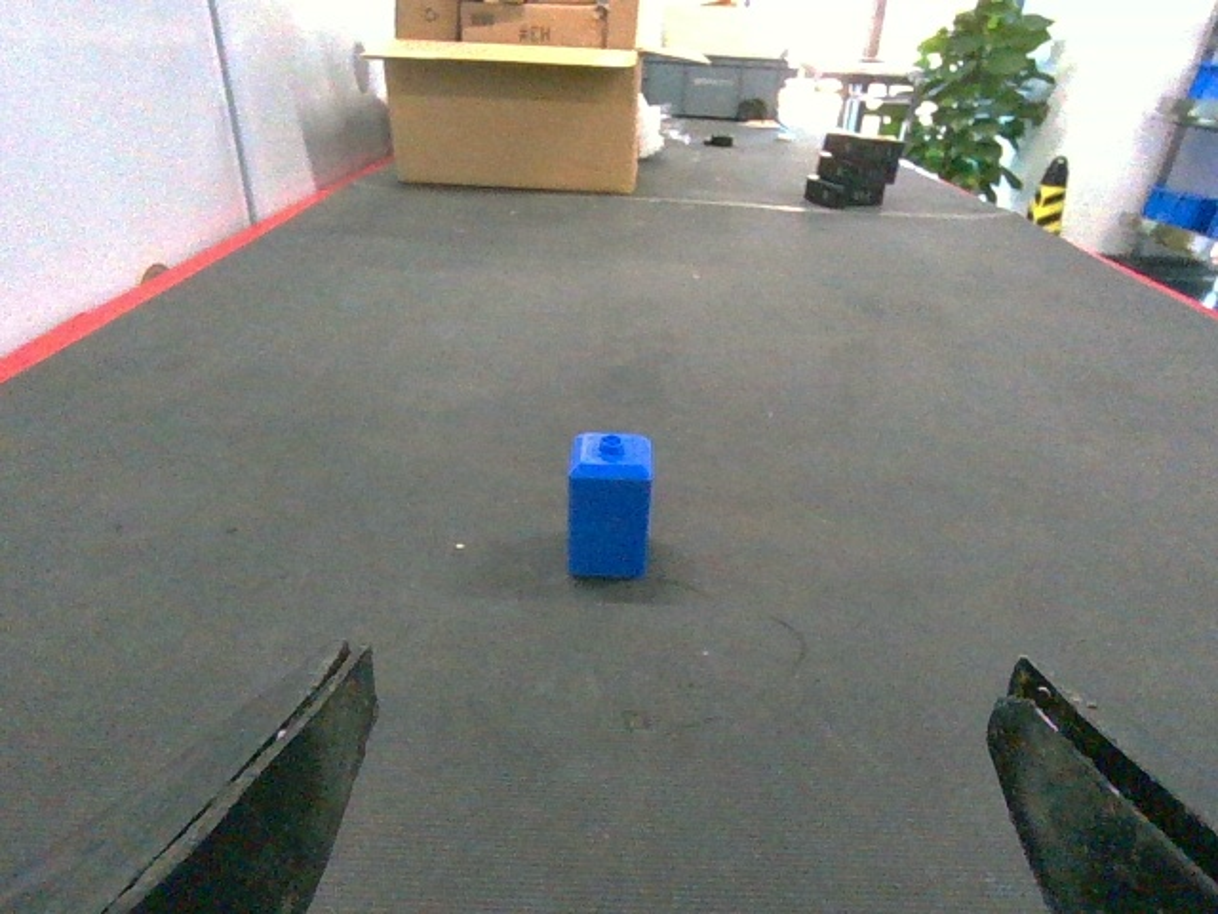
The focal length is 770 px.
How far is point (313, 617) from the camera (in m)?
0.415
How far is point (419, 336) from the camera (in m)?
0.791
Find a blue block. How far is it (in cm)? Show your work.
Location: (611, 461)
Edges: (610, 433), (610, 577)
Span in pixels = 577 - 433 = 144 px
True span ≈ 8.4 cm
Depth = focal length · true span / span in pixels = 770 · 8.4 / 144 = 44.9 cm
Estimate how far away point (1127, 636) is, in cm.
42.4
